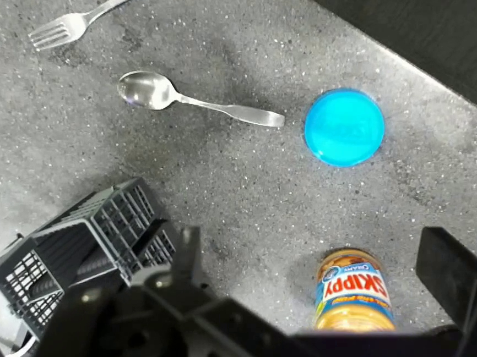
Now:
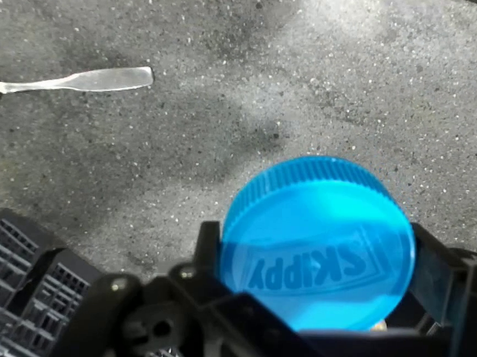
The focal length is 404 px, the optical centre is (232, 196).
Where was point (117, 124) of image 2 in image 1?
[244, 146]
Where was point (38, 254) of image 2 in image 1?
[152, 219]
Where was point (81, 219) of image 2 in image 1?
[189, 203]
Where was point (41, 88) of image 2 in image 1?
[204, 106]
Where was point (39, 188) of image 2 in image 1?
[171, 172]
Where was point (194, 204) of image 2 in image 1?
[276, 221]
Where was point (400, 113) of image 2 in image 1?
[458, 207]
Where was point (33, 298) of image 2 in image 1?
[146, 248]
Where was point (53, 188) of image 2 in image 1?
[180, 175]
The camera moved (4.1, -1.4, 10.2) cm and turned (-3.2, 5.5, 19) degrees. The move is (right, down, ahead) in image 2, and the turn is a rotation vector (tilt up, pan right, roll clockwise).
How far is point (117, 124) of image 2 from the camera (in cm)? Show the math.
Match in image 1: (244, 146)
Lens distortion: small
Without the rotation = (244, 146) rotated by (3.2, -5.5, -19) degrees = (185, 128)
Parallax in x = 185 - 117 = 68 px
Pixels from centre = 185 - 232 = -47 px
Depth = (focal length · move right - pixels from centre · move ahead) / parallax = (404 · 4.1 - (-47) · 10.2) / 68 = (1656.4 - (-479.4)) / 68 = 2135.8 / 68 = 31.4 cm
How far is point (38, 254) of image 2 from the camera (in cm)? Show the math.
Match in image 1: (152, 219)
Lens distortion: small
Without the rotation = (152, 219) rotated by (3.2, -5.5, -19) degrees = (120, 229)
Parallax in x = 120 - 38 = 82 px
Pixels from centre = 120 - 232 = -112 px
Depth = (focal length · move right - pixels from centre · move ahead) / parallax = (404 · 4.1 - (-112) · 10.2) / 82 = (1656.4 - (-1142.4)) / 82 = 2798.8 / 82 = 34.1 cm
